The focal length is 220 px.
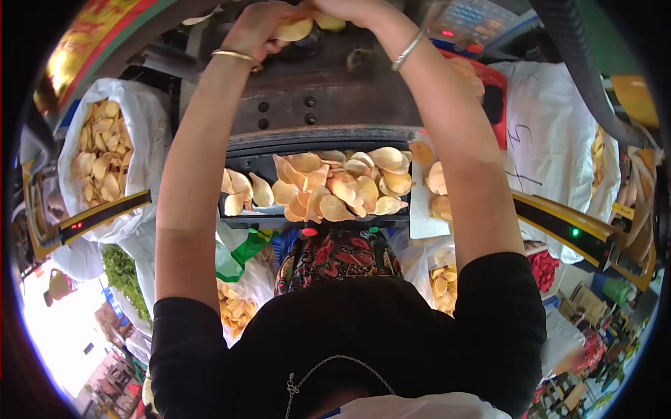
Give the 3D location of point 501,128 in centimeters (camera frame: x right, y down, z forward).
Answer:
(42.2, -22.5, 41.9)

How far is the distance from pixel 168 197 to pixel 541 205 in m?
0.416

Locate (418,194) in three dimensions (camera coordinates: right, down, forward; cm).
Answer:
(19.8, -5.1, 53.2)

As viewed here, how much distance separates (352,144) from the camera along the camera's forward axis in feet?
1.468

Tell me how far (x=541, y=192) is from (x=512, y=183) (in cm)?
11.0

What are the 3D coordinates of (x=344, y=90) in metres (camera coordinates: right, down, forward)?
(0.005, -0.208, 0.321)

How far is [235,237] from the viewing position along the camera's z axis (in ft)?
2.076

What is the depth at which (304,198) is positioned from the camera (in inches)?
19.03

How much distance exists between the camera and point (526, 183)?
36.6 centimetres

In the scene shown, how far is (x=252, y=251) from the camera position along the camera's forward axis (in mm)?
750

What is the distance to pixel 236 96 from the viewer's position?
0.626 feet

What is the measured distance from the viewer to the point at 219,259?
0.654 meters

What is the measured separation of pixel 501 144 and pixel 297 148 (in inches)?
20.43

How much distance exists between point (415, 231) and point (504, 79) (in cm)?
52.1

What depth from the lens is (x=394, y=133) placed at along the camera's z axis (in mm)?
391

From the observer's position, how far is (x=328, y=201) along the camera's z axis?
0.480m
